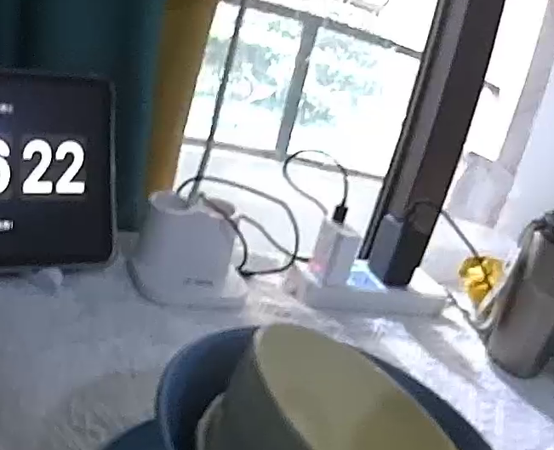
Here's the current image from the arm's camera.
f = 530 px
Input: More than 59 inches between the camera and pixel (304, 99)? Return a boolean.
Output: true
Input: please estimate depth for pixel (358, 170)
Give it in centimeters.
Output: ~241.2 centimeters
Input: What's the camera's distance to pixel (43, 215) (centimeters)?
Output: ~41.4 centimeters
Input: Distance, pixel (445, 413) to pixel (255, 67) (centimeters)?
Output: ~197.5 centimeters
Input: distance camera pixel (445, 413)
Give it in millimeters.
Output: ~242 millimeters
